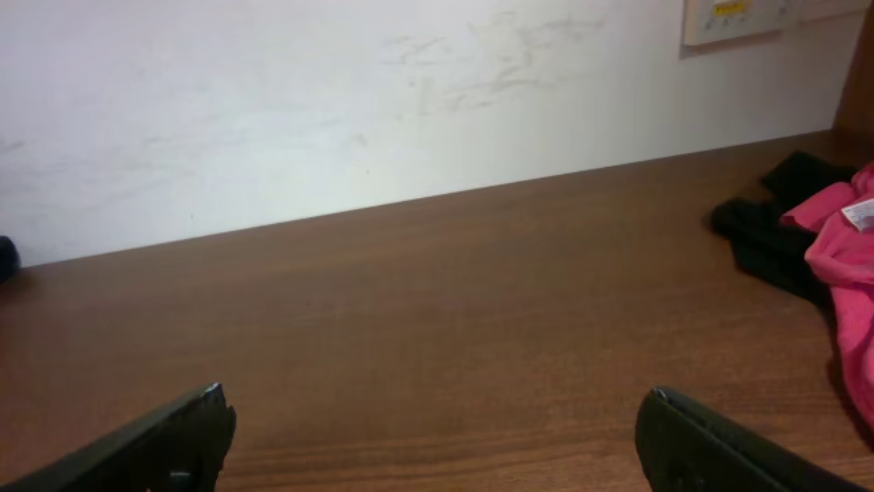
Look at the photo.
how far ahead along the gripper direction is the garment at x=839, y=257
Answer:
23.1 centimetres
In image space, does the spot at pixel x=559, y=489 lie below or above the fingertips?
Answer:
below
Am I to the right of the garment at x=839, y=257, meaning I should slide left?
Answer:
no
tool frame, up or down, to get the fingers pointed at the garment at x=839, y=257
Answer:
down
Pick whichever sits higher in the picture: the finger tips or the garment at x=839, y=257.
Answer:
the garment at x=839, y=257
